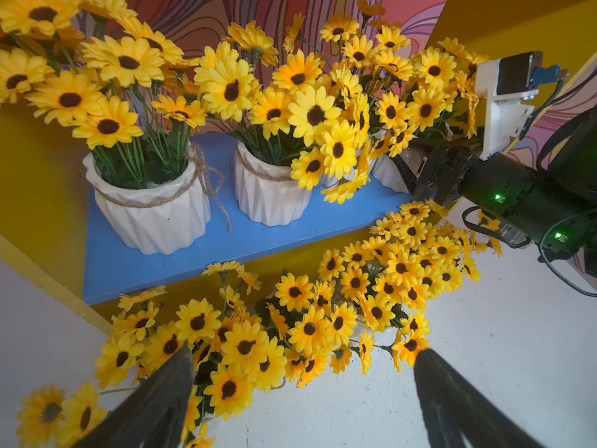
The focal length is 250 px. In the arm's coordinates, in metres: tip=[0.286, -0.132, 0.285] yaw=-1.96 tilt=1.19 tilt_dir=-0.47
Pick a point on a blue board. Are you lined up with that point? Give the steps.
Blue board: pixel (159, 267)
Going straight down, the gripper lands at: (257, 422)
Offset right in the image ≈ -0.114 m
Offset up in the image ≈ 0.100 m
Image right, in the arm's axes = (cos(yaw), sin(yaw)) = (cos(-1.96), sin(-1.96)) = (-0.379, -0.925)
Image up, in the arm's axes = (-sin(yaw), cos(yaw)) = (0.925, -0.379)
Move = offset right · image right + offset up · image up = -0.114 · (-0.379, -0.925) + 0.100 · (0.925, -0.379) = (0.136, 0.068) m
Goal = tip + move = (0.286, -0.132) + (0.136, 0.068) = (0.422, -0.064) m
Distance to move = √(0.136² + 0.068²) = 0.152 m
Lined up (within 0.02 m)? 0.152 ≥ 0.02, so no
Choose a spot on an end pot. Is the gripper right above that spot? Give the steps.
End pot: pixel (387, 177)
Going straight down, the gripper lands at: (257, 422)
Offset right in the image ≈ 0.148 m
Offset up in the image ≈ 0.258 m
Image right, in the arm's axes = (cos(yaw), sin(yaw)) = (cos(-1.96), sin(-1.96)) = (-0.379, -0.925)
Image up, in the arm's axes = (-sin(yaw), cos(yaw)) = (0.925, -0.379)
Move = offset right · image right + offset up · image up = 0.148 · (-0.379, -0.925) + 0.258 · (0.925, -0.379) = (0.183, -0.235) m
Goal = tip + move = (0.286, -0.132) + (0.183, -0.235) = (0.469, -0.367) m
Distance to move = √(0.183² + (-0.235)²) = 0.298 m
Lined up (within 0.02 m)? 0.298 ≥ 0.02, so no
